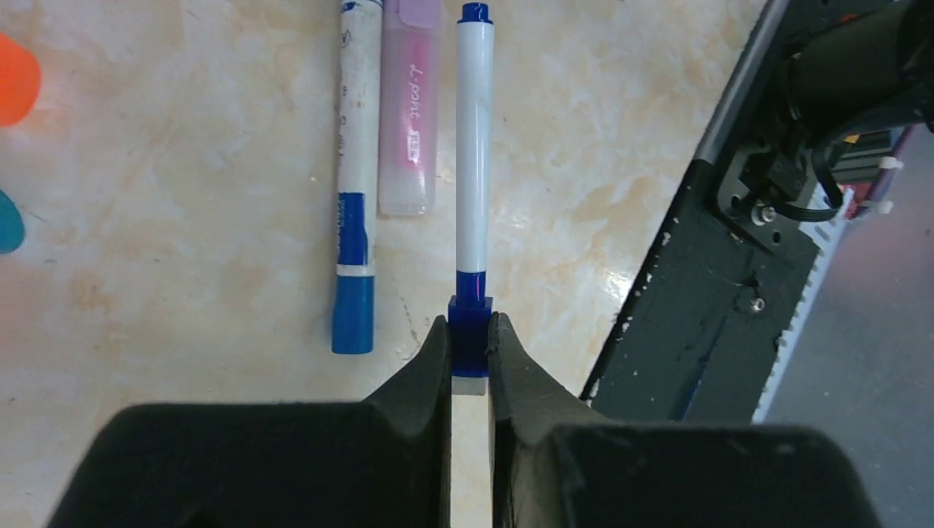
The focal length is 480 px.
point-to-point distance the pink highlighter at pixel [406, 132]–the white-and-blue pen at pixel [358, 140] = 1.9 cm.
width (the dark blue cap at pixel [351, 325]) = 1.6 cm.
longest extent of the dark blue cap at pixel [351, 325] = 3.0 cm.
